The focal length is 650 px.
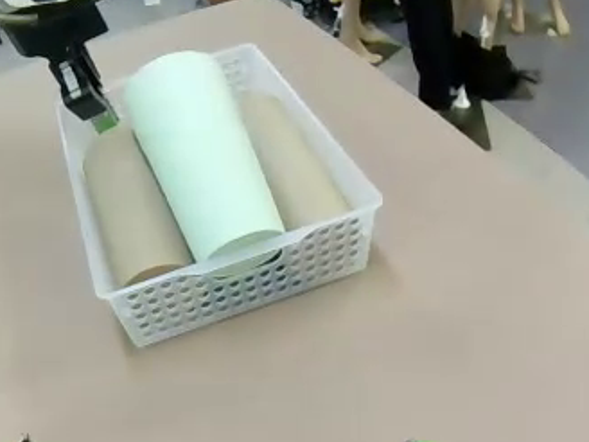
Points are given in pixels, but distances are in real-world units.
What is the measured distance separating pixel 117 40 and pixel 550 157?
1.559 meters

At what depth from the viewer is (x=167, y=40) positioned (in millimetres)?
938

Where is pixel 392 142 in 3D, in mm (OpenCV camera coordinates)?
(99, -79, 652)

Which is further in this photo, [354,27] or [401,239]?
[354,27]

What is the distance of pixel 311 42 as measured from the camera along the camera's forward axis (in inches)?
34.09

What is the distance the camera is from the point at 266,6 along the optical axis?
995mm

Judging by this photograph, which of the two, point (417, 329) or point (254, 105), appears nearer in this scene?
point (417, 329)

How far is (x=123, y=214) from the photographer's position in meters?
0.472

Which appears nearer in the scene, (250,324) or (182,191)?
(182,191)

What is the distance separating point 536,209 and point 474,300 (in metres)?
0.129

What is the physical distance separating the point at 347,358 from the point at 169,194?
17.0 centimetres

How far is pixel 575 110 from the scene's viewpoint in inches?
89.09

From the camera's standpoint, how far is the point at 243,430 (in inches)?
16.16

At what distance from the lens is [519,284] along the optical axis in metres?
0.486

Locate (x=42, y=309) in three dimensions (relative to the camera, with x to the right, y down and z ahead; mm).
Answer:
(-211, 74, 517)

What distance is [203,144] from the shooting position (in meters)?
0.446

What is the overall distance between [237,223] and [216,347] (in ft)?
0.341
